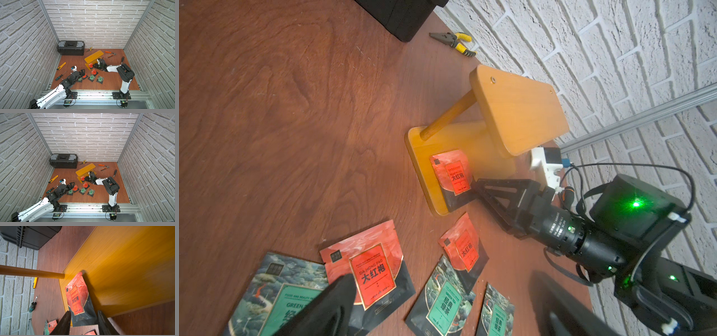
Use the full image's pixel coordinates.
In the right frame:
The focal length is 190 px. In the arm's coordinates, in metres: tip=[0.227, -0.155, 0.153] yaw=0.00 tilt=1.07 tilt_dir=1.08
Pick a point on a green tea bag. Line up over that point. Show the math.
Green tea bag: at (275, 296)
Spot straight below the gripper: (352, 270)
Error right in the image ≈ -0.059 m
Error up in the image ≈ -0.017 m
Image right, in the arm's axes = (cos(yaw), sin(yaw)) = (cos(0.00), sin(0.00)) = (1.000, 0.000)
Image up, in the arm's axes = (-sin(yaw), cos(yaw)) = (0.000, 1.000)
Move = error right * image right + error up * image up = -0.059 * (1.000, 0.000) + (-0.017) * (0.000, 1.000) = (-0.059, -0.017) m
Target = tip + move = (0.227, -0.155) + (-0.059, -0.017) = (0.168, -0.172) m
Length of the move = sqrt((-0.059)^2 + (-0.017)^2) = 0.061 m
Lined up already (within 0.02 m)? 0.061 >= 0.02, so no
